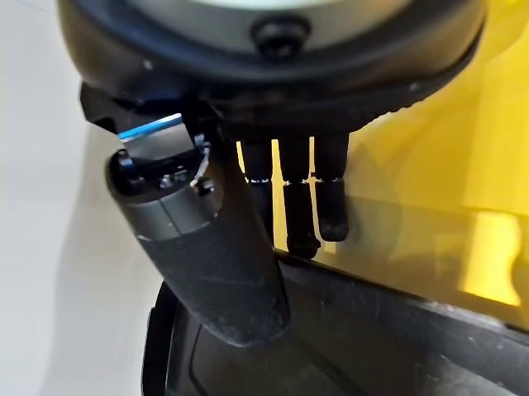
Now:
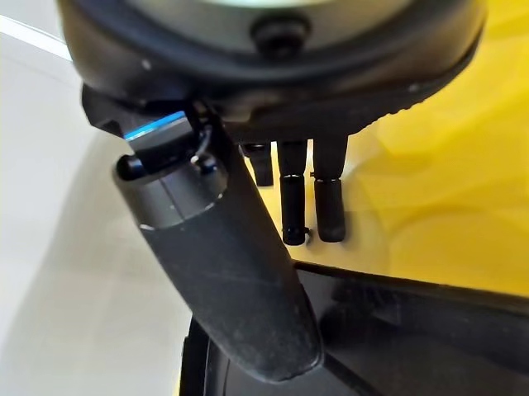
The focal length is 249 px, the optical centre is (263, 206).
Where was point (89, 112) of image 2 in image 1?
on the gripper
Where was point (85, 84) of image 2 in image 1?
on the gripper
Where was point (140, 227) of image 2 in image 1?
on the gripper
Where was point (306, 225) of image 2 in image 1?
hidden
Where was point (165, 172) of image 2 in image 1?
on the gripper
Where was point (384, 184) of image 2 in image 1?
hidden
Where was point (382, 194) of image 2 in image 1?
hidden
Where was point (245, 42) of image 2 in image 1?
on the gripper
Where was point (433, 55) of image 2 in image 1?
on the gripper
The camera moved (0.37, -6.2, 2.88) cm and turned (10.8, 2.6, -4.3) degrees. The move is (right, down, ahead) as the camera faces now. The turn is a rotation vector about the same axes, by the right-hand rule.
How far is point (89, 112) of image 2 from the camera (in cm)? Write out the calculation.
Same point in image 1: it moves with the camera, so can't triangulate
Estimated depth ≈ 5.5 cm
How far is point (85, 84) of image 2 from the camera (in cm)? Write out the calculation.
Same point in image 1: it moves with the camera, so can't triangulate
Estimated depth ≈ 5.4 cm
